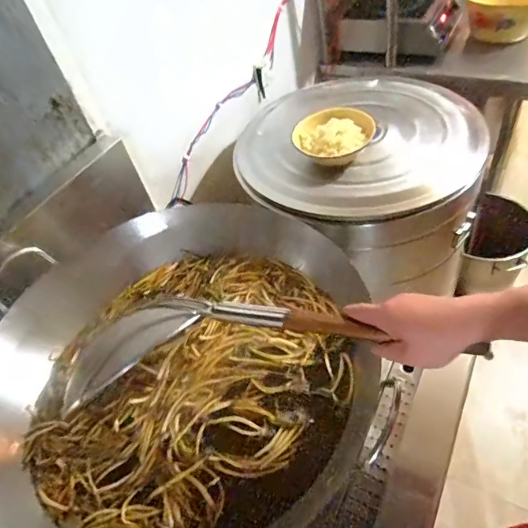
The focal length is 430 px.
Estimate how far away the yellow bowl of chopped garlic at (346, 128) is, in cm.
99.3
